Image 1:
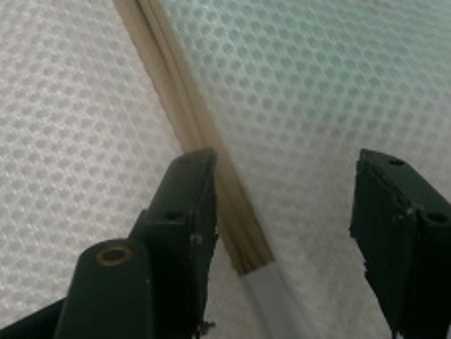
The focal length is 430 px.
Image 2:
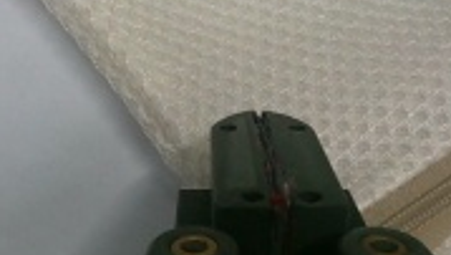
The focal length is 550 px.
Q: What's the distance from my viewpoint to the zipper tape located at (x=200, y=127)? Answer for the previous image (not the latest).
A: 13.0 cm.
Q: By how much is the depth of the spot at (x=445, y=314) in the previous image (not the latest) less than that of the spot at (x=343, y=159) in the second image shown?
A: 3.1 cm.
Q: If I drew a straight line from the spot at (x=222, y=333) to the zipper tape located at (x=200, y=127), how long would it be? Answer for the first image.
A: 5.9 cm.
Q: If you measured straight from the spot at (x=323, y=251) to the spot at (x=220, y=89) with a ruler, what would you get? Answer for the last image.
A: 4.7 cm.
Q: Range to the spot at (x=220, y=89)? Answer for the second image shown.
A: 11.2 cm.
